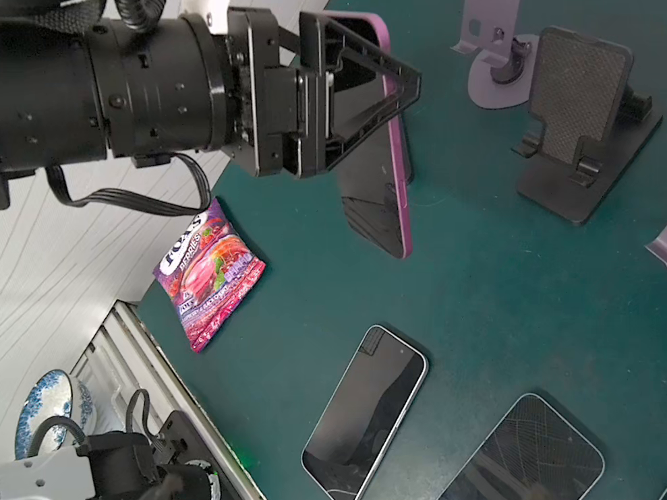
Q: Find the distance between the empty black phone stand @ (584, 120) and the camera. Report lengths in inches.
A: The depth is 12.9 inches.
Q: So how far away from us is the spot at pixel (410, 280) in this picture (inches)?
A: Roughly 17.7 inches.
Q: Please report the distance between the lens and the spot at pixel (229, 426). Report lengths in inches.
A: About 20.0 inches.
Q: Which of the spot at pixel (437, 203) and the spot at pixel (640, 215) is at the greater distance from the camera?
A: The spot at pixel (437, 203) is deeper.
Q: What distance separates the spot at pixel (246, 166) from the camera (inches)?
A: Approximately 8.8 inches.
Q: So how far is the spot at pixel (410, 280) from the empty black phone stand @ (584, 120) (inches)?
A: Approximately 7.8 inches.
